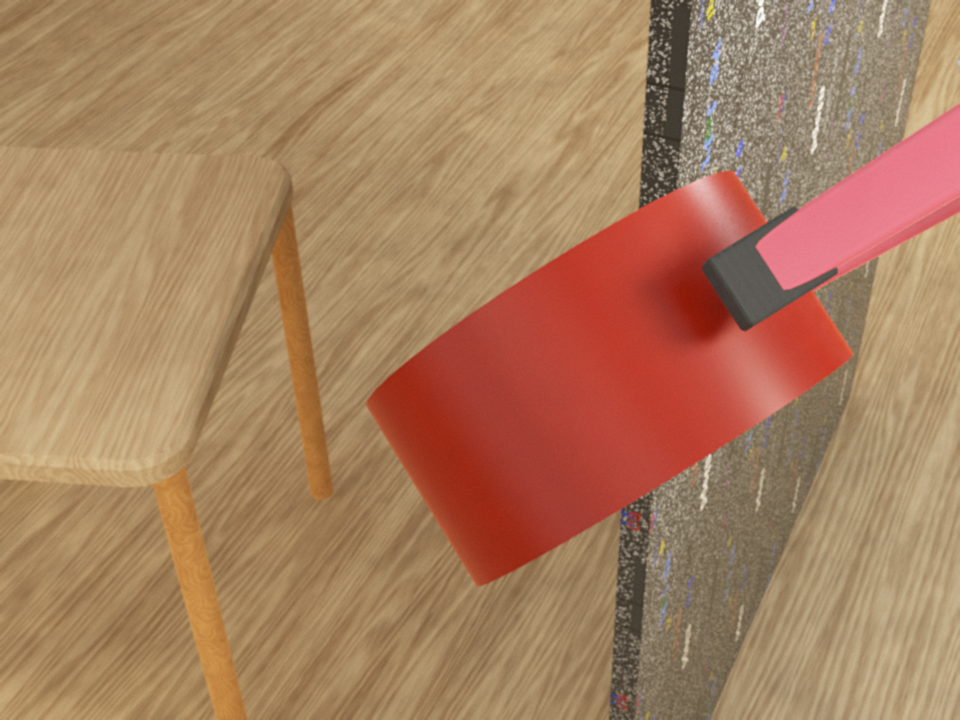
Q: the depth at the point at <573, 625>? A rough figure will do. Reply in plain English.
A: About 148 centimeters.
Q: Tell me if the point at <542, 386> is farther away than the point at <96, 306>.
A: No
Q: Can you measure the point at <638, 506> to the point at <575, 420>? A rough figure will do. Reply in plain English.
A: My estimate is 60 centimeters.
